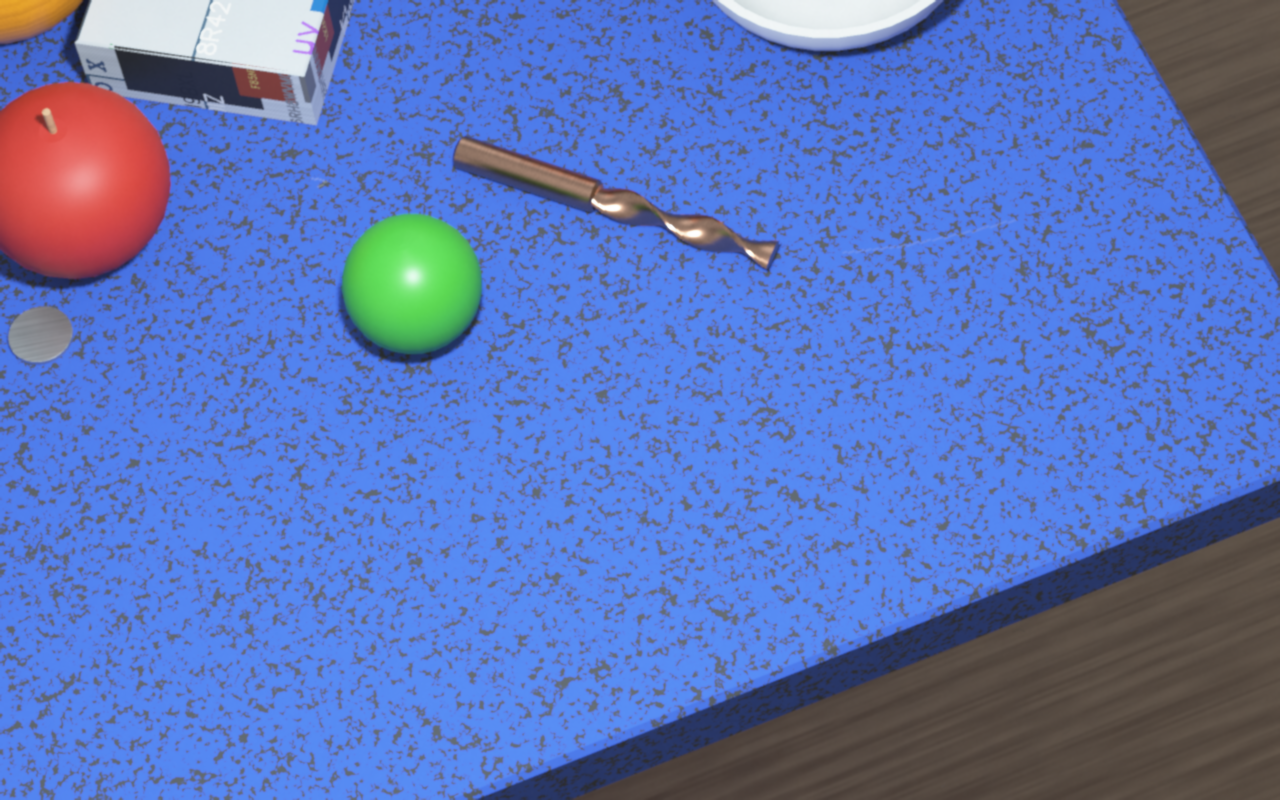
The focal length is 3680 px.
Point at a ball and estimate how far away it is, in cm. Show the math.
Position in the image: (412, 283)
Edges: (412, 213), (412, 353)
Apparent size = 353 - 213 = 140 px
True size ~ 4.2 cm
Distance = focal length * true size / apparent size = 3680 * 4.2 / 140 = 110.4 cm
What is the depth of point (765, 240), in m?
1.14
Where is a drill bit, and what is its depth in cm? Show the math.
Position in the image: (602, 198)
Edges: (454, 149), (774, 255)
Apparent size = sqrt((774 - 454)**2 + (255 - 149)**2) = 337 px
True size ~ 10.8 cm
Distance = focal length * true size / apparent size = 3680 * 10.8 / 337 = 117.9 cm
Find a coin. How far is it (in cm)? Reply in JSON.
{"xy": [40, 335], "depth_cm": 114.5}
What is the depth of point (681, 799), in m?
1.75
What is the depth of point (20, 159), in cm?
111.4
